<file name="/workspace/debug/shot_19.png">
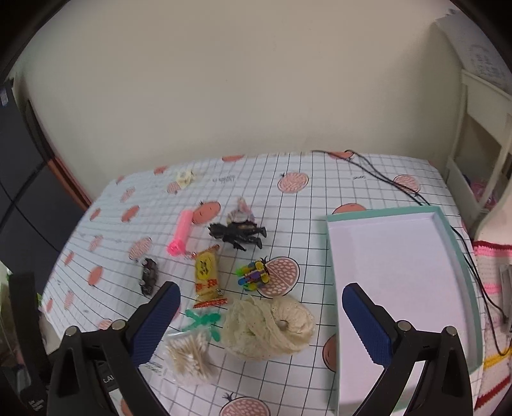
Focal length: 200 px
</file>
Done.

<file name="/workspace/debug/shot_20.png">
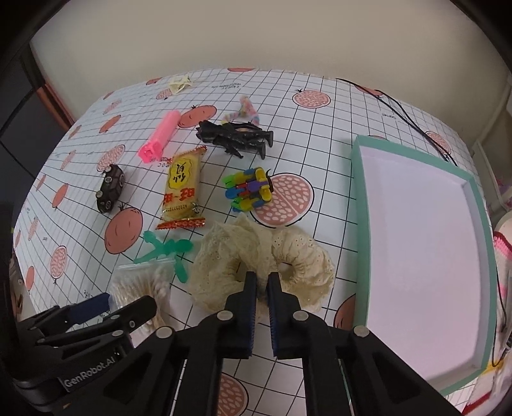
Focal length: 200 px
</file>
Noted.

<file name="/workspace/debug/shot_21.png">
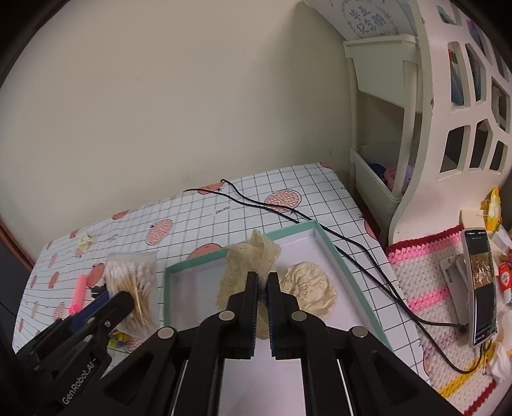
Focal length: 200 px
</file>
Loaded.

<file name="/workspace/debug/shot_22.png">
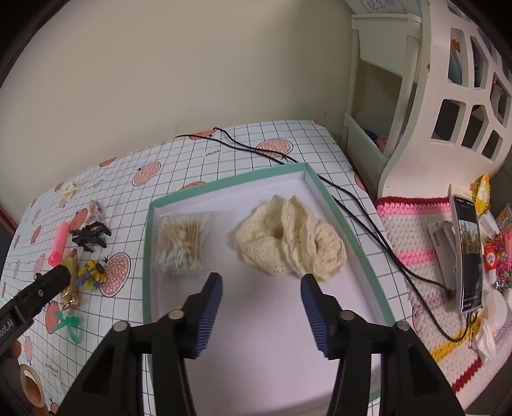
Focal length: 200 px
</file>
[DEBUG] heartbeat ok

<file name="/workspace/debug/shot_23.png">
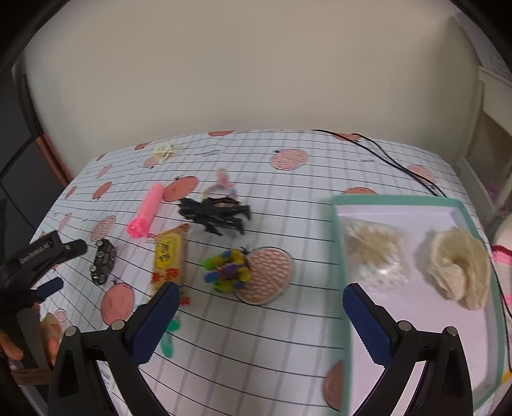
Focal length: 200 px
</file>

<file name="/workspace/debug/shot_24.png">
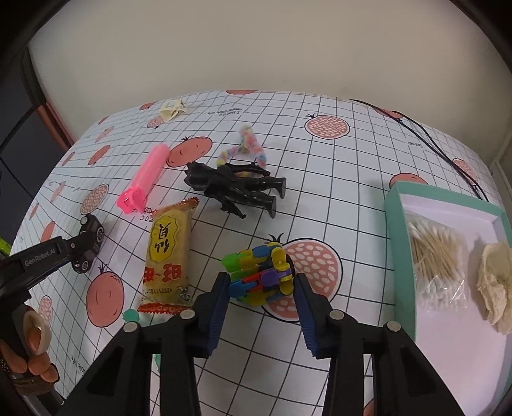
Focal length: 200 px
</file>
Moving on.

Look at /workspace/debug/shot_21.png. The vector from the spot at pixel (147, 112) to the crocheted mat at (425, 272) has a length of 621 mm.
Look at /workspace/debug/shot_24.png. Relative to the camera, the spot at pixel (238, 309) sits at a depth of 138 mm.
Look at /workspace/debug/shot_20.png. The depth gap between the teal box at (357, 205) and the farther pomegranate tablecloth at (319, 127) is 61 mm.
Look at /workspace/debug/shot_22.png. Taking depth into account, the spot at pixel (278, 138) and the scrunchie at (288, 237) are 257 mm apart.
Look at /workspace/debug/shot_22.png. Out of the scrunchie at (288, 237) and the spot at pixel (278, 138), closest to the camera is the scrunchie at (288, 237).
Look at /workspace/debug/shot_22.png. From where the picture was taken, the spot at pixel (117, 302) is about 195 mm away.
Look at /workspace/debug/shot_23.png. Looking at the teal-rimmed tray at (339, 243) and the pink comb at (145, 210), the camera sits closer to the teal-rimmed tray.
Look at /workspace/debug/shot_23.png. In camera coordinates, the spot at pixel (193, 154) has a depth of 394 mm.
